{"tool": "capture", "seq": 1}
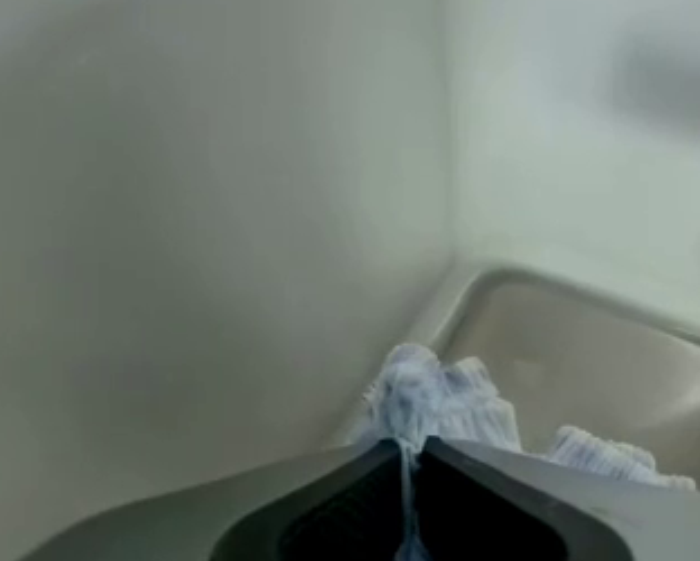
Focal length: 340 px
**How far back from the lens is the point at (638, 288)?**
29.2 cm

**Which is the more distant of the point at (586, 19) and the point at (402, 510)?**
the point at (586, 19)

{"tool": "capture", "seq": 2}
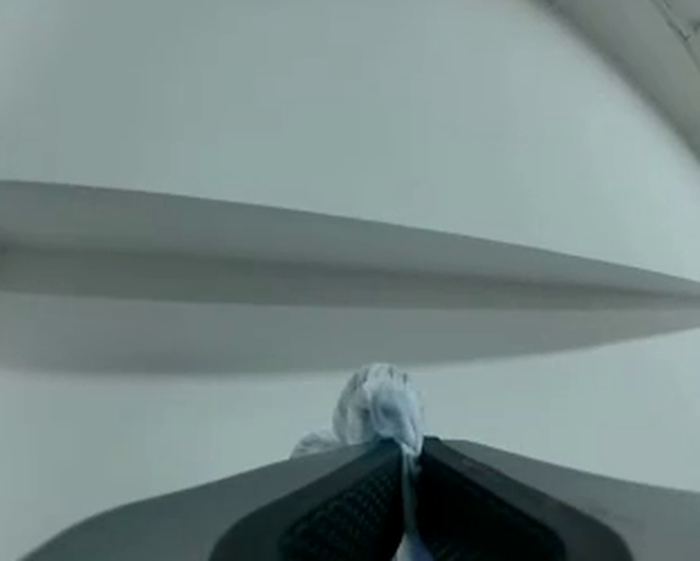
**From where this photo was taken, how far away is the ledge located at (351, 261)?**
44.7 cm

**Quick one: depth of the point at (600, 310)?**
71.0 cm

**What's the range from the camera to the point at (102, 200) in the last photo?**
27.0 cm

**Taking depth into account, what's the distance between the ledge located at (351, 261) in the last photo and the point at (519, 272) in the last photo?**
30.6 cm

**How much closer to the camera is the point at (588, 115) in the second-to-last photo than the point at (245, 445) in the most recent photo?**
11.9 cm

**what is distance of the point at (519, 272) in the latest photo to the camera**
54.0 cm

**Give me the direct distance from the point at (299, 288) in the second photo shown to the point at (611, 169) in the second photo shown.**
81.0 cm

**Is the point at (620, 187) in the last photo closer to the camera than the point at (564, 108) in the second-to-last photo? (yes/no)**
no

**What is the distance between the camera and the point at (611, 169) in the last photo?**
68.0 cm

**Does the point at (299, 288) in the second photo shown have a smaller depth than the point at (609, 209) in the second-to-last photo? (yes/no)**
no

